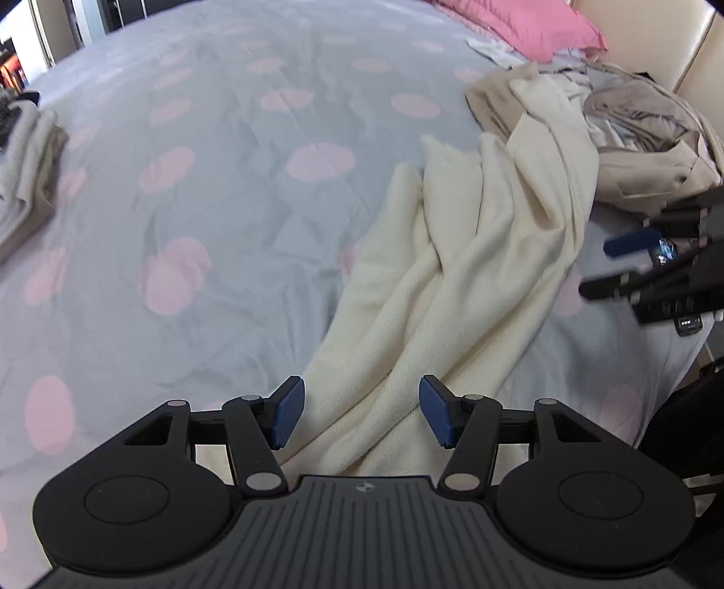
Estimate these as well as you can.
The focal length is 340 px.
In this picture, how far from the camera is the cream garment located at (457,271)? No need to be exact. ~207 mm
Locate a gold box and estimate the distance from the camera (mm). Not found
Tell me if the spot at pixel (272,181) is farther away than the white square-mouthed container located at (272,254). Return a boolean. Not found
